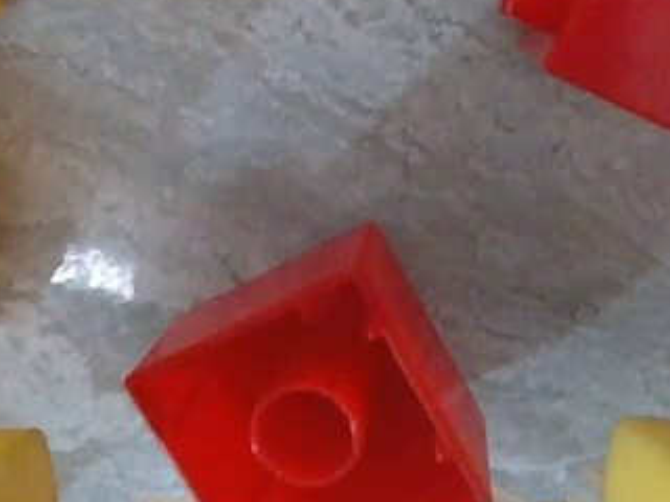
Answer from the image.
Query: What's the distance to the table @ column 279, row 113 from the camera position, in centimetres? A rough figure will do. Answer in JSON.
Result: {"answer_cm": 11}
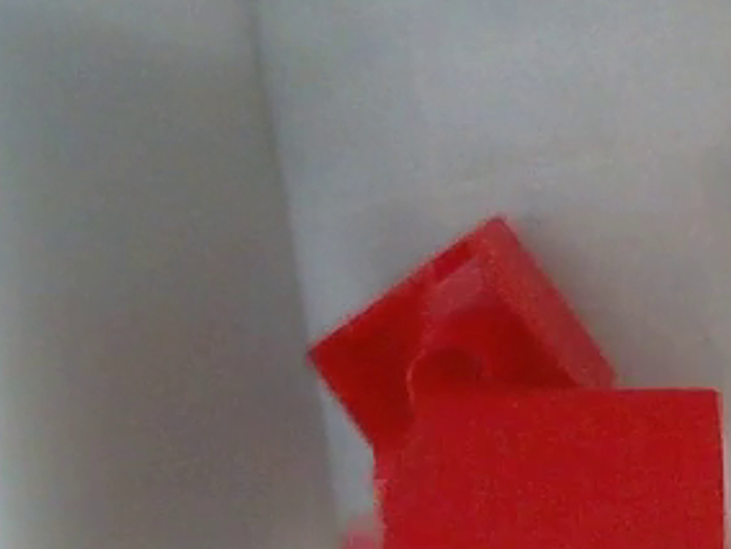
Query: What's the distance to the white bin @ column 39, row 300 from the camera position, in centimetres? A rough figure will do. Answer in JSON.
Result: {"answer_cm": 12}
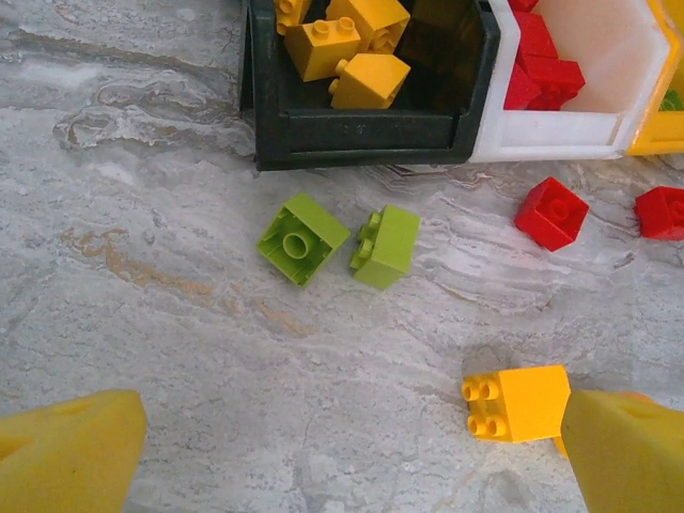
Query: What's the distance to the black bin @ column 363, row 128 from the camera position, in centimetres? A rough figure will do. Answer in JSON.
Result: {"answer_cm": 21}
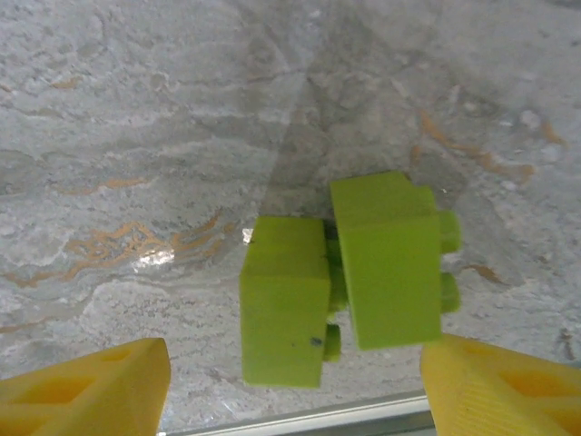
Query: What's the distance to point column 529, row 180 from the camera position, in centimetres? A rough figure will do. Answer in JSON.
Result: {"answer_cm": 9}
